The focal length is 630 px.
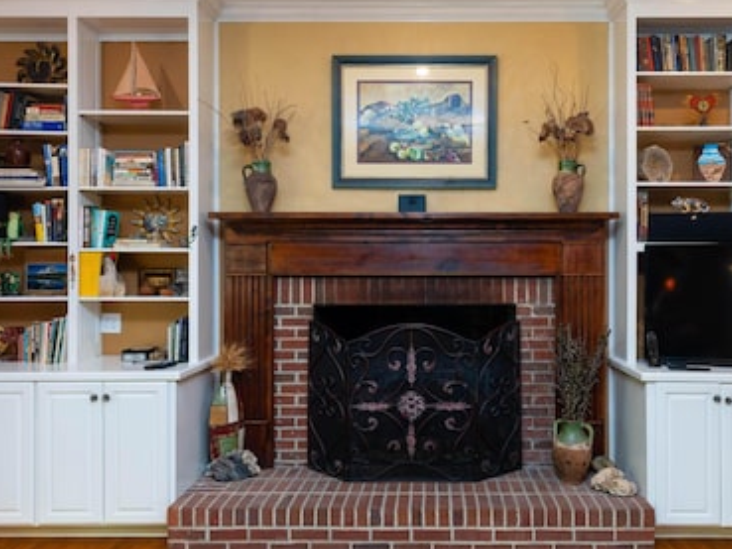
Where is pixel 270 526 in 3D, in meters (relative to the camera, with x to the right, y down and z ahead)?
(-0.42, 1.14, 2.94)

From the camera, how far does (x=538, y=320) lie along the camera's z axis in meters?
3.44

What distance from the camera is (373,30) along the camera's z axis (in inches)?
140

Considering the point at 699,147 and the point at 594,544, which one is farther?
the point at 699,147

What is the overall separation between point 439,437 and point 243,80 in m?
2.24

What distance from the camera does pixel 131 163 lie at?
3469mm

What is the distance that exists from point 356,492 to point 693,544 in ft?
5.32

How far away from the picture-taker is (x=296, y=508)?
9.72ft

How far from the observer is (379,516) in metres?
2.90

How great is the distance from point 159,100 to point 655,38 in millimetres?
2675

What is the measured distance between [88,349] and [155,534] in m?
1.03

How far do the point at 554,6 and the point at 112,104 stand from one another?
2.51 m

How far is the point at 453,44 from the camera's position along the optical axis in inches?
138

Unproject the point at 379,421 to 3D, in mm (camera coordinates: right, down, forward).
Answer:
(82, 764, 3312)

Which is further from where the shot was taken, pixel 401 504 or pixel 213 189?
pixel 213 189

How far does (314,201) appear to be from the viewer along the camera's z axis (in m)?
3.61

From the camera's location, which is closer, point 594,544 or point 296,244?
point 594,544

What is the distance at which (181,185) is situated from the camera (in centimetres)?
344

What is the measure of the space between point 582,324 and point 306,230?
62.3 inches

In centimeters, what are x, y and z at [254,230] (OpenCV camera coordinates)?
(-59, -24, 352)

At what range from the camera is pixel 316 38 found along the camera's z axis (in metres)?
3.60
